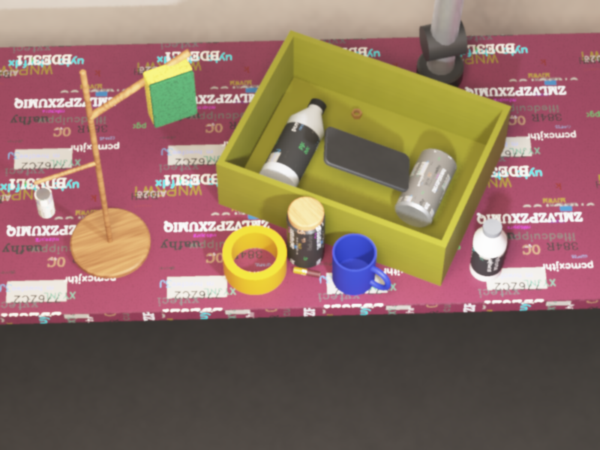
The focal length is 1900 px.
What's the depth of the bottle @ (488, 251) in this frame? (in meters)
3.04

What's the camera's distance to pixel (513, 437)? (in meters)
3.90

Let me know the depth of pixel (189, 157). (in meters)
3.24

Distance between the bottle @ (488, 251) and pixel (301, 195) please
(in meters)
0.31

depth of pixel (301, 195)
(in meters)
3.06

